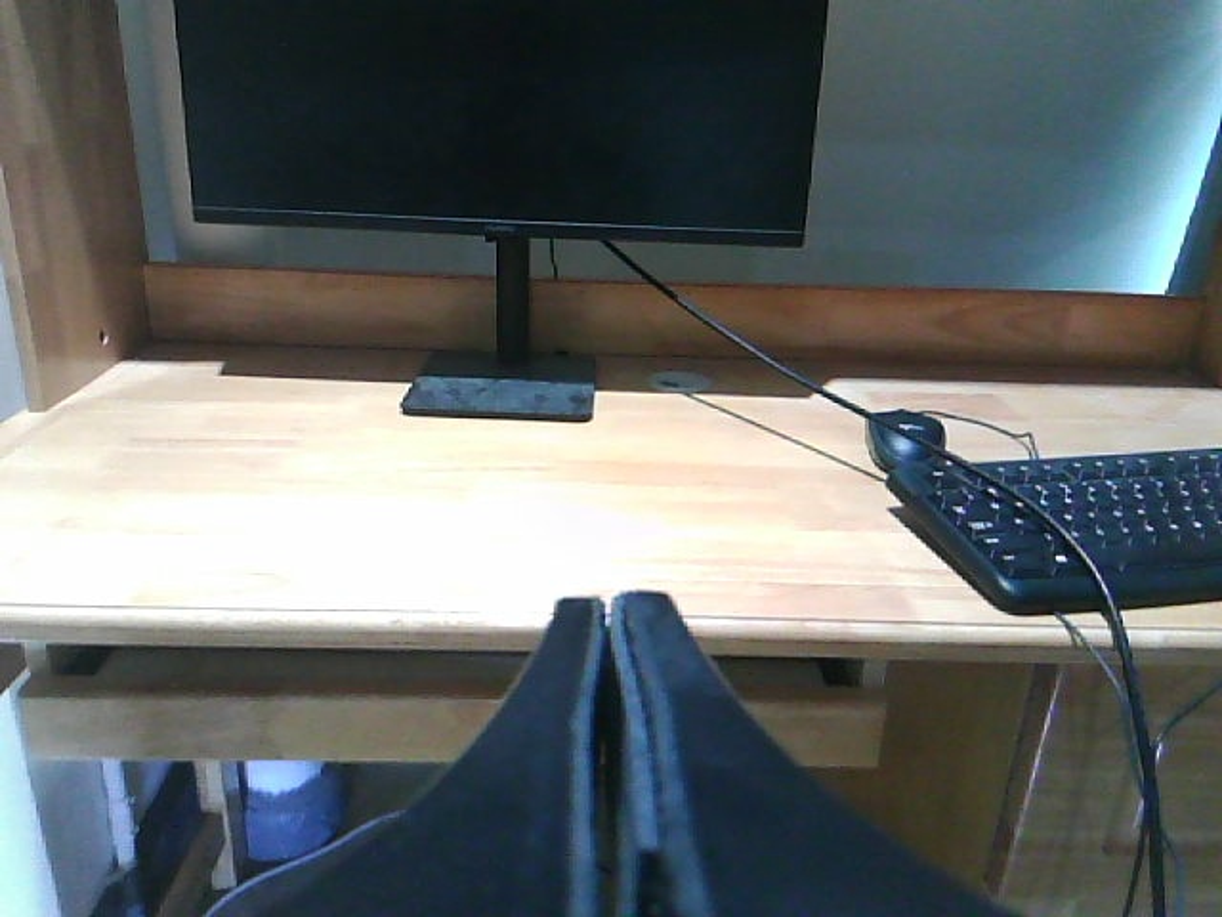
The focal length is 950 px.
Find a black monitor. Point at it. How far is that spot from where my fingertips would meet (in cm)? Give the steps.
Where the fingertips would meet: at (616, 664), depth ≈ 12.0 cm
Black monitor: at (501, 115), depth ≈ 81.6 cm
Forward = object depth − fingertip depth = 81.6 − 12.0 = 69.6 cm
Right of the fingertips ≈ -9.9 cm
Down from the fingertips ≈ -29.8 cm
Straight-line distance = √(forward² + right² + down²) = √(69.6² + (-9.9)² + (-29.8)²) = 76.4 cm
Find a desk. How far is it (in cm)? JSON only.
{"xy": [384, 518], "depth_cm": 66.2}
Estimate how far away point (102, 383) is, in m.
0.892
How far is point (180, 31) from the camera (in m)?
0.780
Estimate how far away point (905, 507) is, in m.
0.714
